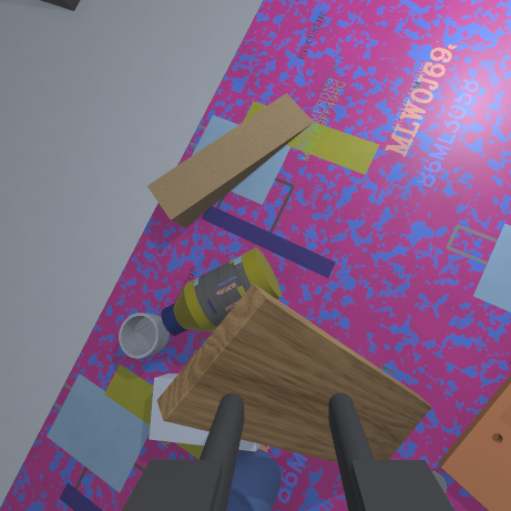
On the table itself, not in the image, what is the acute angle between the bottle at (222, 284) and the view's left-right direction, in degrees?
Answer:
roughly 25°
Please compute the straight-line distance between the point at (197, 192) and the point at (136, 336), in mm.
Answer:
roughly 169 mm
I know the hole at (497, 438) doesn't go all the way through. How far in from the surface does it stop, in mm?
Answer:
roughly 9 mm
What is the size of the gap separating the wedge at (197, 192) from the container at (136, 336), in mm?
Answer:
roughly 100 mm
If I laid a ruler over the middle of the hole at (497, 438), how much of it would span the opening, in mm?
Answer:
roughly 8 mm
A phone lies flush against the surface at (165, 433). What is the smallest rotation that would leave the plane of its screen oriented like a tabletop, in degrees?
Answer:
roughly 0°
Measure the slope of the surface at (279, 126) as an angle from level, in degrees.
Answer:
roughly 11°
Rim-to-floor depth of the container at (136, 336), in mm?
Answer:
roughly 20 mm
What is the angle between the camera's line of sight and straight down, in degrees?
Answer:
roughly 18°
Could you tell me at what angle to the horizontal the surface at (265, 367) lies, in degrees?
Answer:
roughly 55°
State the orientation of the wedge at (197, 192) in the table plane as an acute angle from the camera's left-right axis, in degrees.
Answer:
roughly 37°
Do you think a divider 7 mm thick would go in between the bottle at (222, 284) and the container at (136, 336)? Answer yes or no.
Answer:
yes
